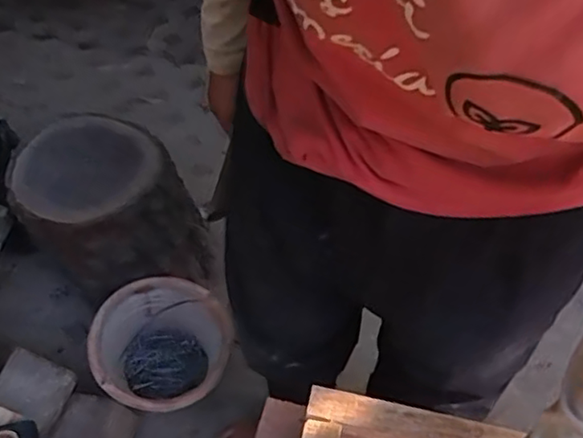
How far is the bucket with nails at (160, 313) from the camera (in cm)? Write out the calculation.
Endpoints: (87, 342), (233, 342)
Actual size ≈ 27.4 cm
Size in the image = 233 − 87 = 146 px
Focal length ≈ 620 px
Distance from the camera = focal length × actual size / size in the image = 620 × 27.4 / 146 = 116.4 cm
